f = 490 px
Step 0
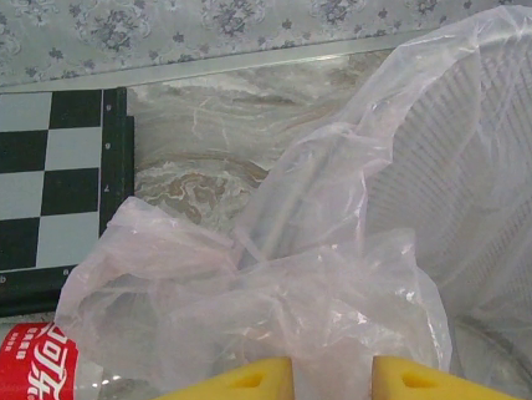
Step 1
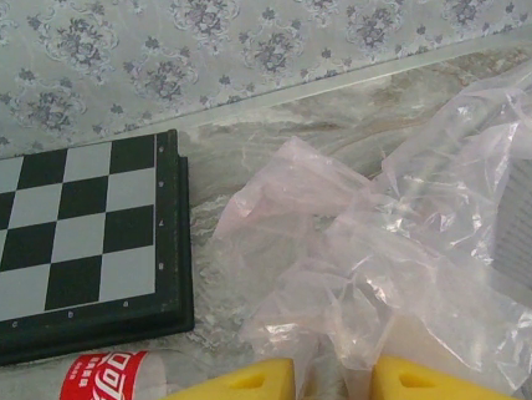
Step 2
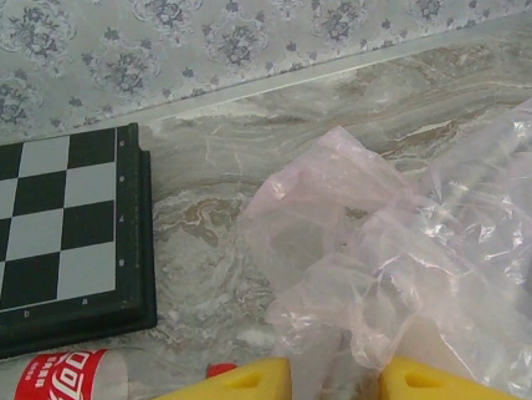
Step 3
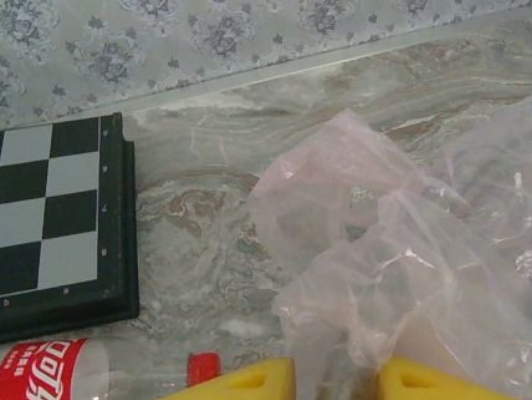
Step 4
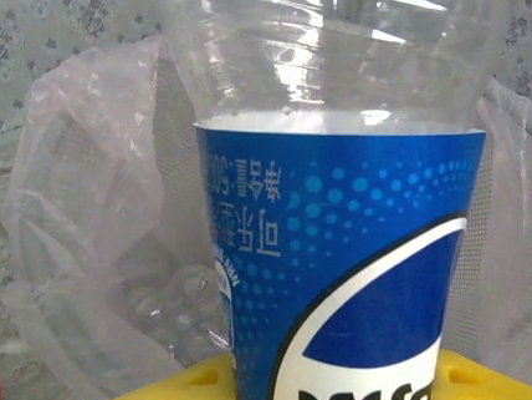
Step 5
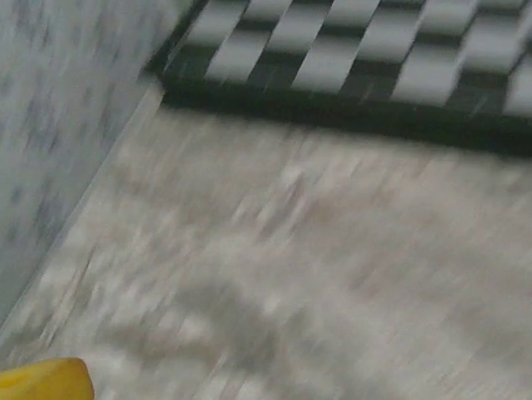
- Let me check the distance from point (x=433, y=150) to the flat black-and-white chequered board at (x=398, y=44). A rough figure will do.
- about 9 cm
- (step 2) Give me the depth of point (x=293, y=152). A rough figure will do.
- about 47 cm
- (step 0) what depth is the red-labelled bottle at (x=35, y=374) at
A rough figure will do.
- about 30 cm
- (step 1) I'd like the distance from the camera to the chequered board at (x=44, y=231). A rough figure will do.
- about 41 cm
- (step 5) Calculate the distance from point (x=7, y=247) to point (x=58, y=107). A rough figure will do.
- about 13 cm
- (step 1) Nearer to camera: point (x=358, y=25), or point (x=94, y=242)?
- point (x=94, y=242)
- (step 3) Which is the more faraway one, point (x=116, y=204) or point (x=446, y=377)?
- point (x=116, y=204)
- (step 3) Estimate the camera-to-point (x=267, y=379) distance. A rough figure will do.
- about 8 cm
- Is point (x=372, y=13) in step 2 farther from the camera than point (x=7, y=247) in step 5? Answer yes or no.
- yes
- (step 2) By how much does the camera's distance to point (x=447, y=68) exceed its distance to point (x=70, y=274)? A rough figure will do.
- about 15 cm
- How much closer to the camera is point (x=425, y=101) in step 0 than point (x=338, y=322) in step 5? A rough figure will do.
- 15 cm
